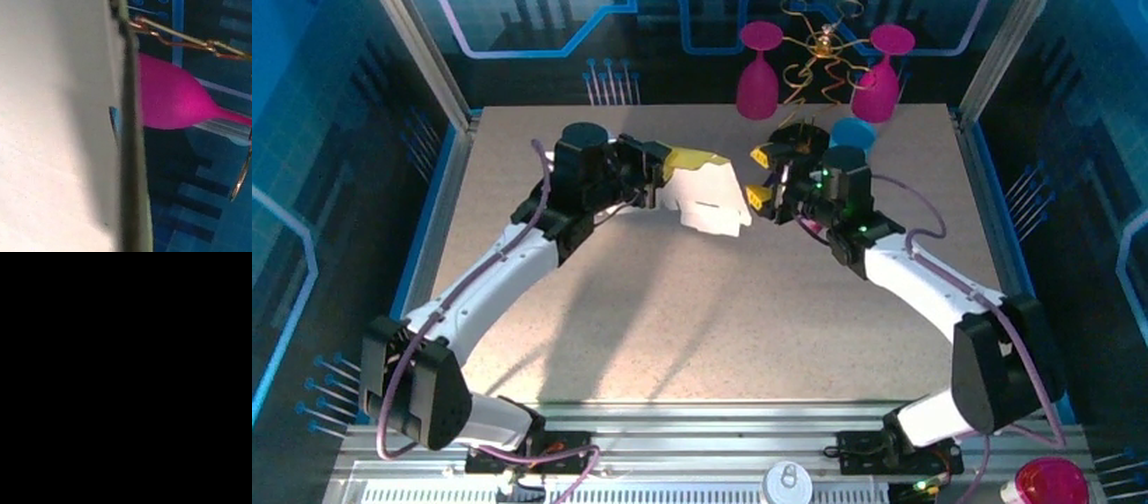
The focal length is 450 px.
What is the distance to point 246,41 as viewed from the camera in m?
0.647

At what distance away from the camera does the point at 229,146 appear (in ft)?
2.720

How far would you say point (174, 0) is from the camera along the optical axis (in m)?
0.632

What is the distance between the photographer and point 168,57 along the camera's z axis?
76.0cm

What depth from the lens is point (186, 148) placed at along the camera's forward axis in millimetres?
835

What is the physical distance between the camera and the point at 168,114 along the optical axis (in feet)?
1.688

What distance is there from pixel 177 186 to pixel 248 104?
0.633 ft

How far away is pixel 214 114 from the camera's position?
1.705 ft

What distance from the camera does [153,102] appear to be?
51.3 centimetres

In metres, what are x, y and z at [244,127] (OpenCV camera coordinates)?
(0.212, 0.003, 0.799)

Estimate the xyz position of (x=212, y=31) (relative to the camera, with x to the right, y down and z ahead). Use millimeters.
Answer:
(127, -138, 660)

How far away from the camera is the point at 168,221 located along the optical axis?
78.1cm

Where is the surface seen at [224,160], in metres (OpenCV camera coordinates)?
(0.181, 0.063, 0.818)
